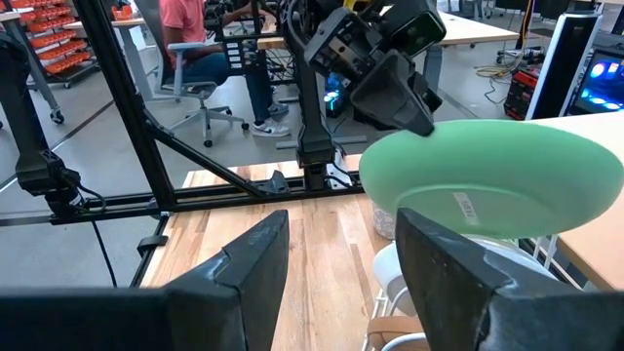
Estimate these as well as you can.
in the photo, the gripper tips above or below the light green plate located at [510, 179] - Below
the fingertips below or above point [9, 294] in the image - Above
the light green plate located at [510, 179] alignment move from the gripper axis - Right by 15 centimetres, down by 4 centimetres
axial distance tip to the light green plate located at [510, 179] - 14 centimetres
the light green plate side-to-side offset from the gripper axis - Right by 15 centimetres
